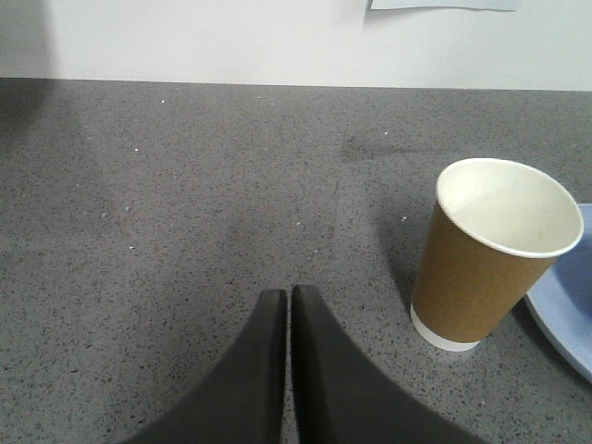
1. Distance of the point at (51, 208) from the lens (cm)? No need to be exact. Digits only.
43
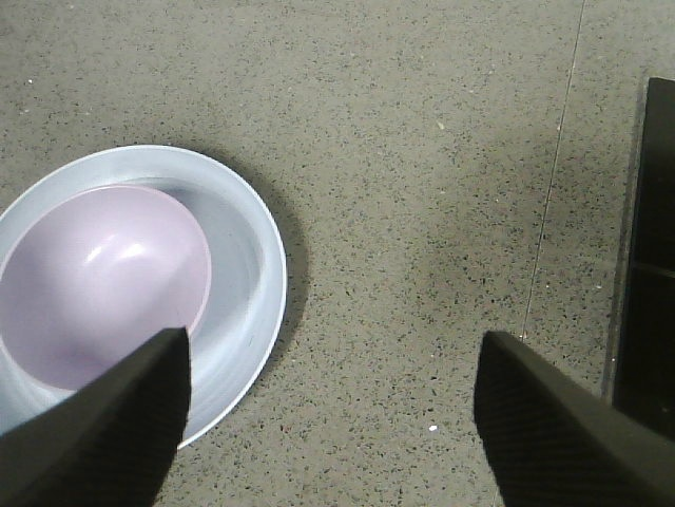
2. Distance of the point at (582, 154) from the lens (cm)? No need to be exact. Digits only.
41
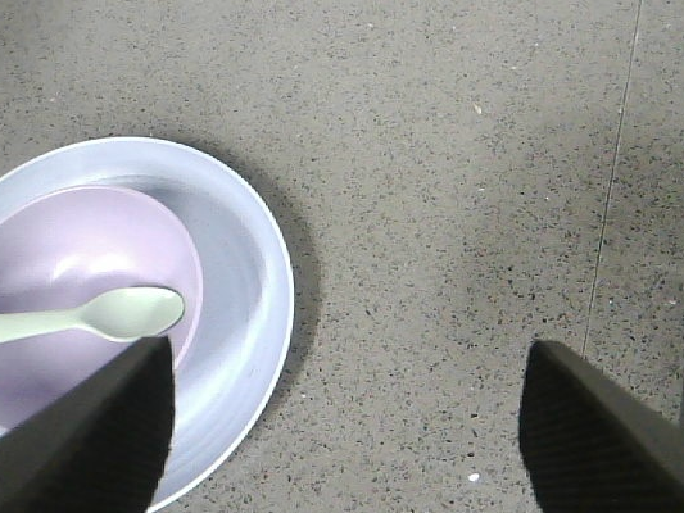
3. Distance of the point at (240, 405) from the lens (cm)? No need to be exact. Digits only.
35
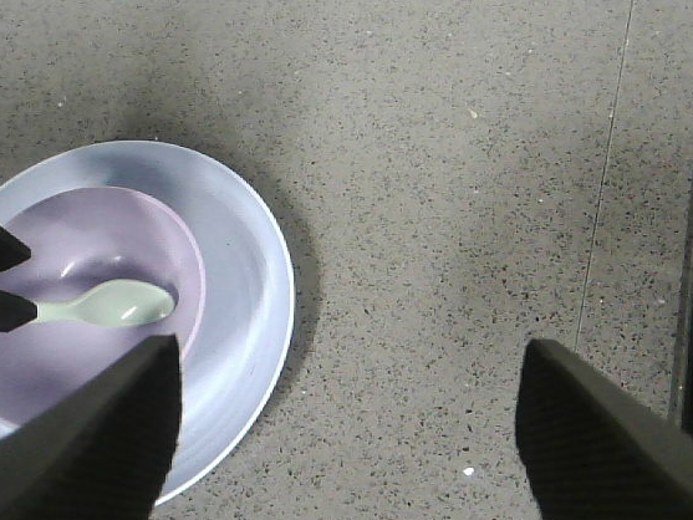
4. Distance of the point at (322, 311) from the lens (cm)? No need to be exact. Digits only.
38
